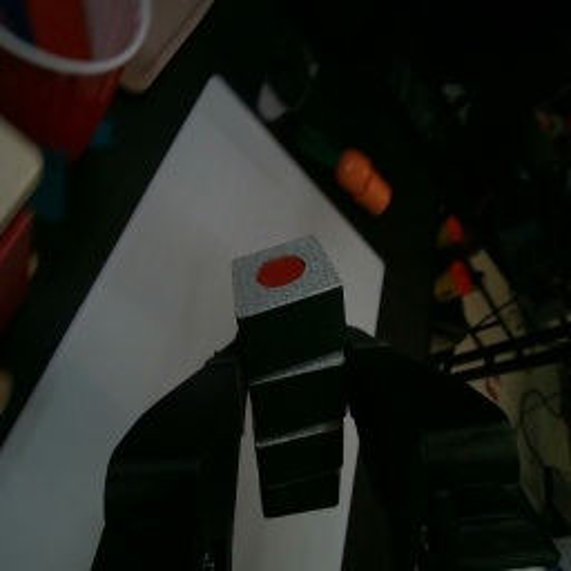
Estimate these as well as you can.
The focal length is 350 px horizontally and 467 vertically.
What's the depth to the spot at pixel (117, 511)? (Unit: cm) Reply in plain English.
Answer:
6.8 cm from the camera.
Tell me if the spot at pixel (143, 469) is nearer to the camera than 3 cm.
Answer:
no
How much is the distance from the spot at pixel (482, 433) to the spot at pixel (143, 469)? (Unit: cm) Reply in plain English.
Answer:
Around 7.1 cm, point to point.
